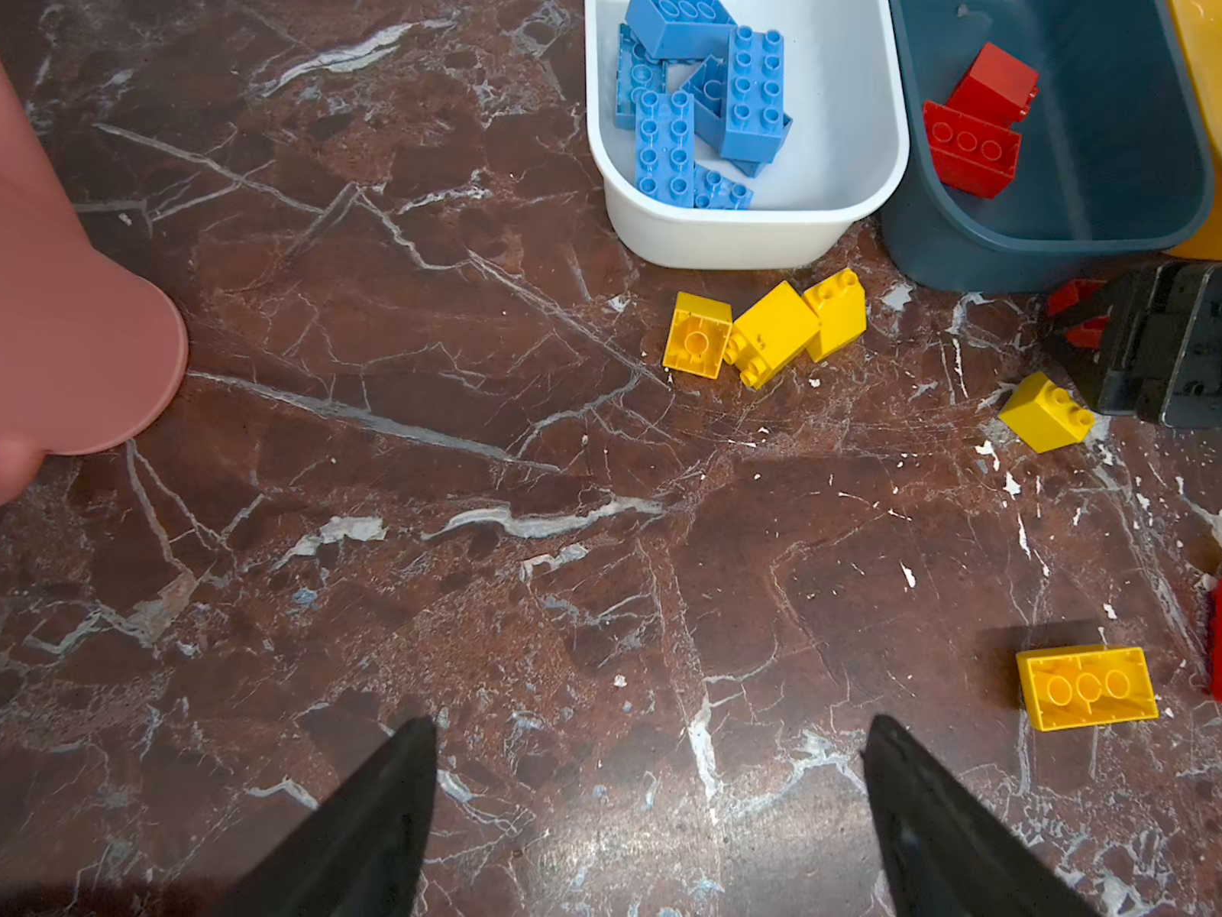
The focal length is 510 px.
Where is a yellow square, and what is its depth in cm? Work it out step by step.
Position in the image: (700, 329)
Endpoints: (670, 328), (726, 342)
Apparent span = sqrt((726 - 670)^2 + (342 - 328)^2) = 58 px
True span: about 3.1 cm
Distance = focal length * true span / apparent span = 510 * 3.1 / 58 = 27.3 cm
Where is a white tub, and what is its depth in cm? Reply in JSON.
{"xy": [832, 176], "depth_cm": 31.5}
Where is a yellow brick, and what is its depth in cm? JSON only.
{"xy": [1087, 685], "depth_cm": 26.0}
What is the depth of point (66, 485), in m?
0.258
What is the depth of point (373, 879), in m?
0.078
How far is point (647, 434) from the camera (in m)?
0.287
